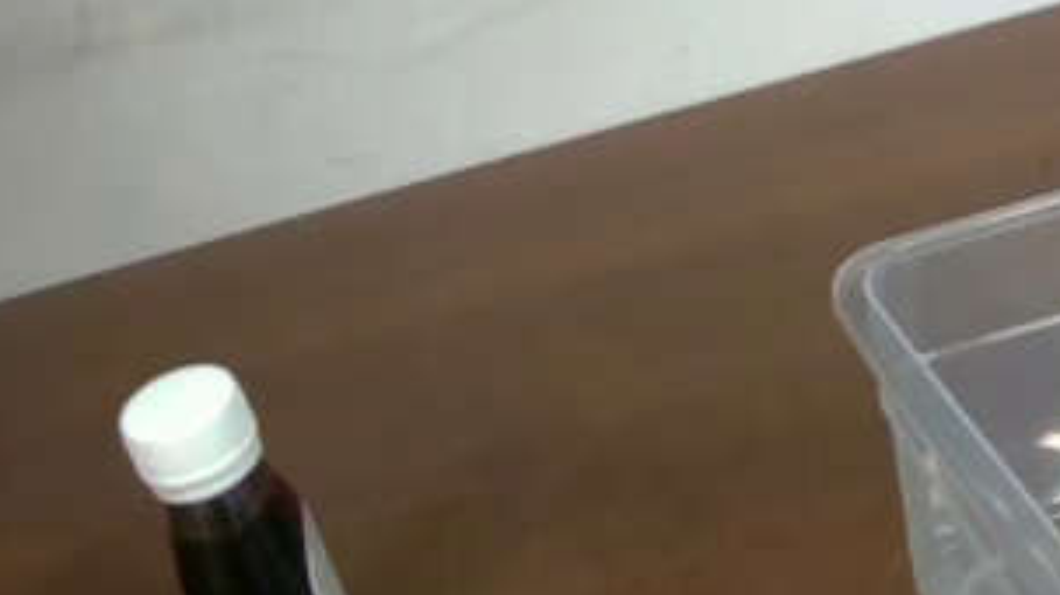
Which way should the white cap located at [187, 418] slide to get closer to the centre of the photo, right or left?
right
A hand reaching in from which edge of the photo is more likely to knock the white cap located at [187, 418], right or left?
left
